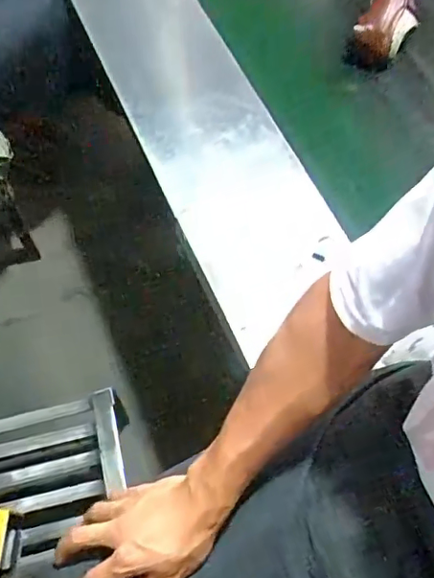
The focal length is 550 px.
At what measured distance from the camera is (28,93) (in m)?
1.157

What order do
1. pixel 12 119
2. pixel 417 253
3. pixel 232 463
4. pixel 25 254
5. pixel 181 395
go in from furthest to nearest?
pixel 25 254
pixel 181 395
pixel 12 119
pixel 232 463
pixel 417 253

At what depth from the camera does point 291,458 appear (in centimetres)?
56.9

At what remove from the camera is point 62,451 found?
111.5cm

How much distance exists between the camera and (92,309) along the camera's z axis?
49.99 inches

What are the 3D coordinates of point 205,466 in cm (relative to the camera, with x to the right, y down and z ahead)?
(-1.1, 17.0, 52.7)

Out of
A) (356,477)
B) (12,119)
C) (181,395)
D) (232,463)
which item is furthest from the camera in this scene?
(181,395)

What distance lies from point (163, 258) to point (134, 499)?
2.444 feet

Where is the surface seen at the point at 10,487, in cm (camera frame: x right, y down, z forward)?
(-40.1, 38.4, 106.6)

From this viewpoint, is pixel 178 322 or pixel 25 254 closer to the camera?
pixel 178 322

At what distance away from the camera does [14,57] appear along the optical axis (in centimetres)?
108.3

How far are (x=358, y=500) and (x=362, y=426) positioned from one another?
73mm

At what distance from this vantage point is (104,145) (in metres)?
1.328

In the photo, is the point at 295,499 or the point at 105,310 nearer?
the point at 295,499

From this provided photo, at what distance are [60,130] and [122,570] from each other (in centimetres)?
100.3

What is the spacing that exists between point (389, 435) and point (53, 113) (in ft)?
3.308

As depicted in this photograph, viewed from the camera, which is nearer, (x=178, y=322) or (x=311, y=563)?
(x=311, y=563)

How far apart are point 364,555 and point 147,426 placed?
2.672ft

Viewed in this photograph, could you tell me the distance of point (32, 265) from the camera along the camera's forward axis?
1.569 metres

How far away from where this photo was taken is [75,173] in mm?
1351

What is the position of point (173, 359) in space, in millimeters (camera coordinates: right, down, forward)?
(-102, 168, 1300)

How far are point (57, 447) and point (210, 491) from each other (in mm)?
695

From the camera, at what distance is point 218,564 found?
21.69 inches
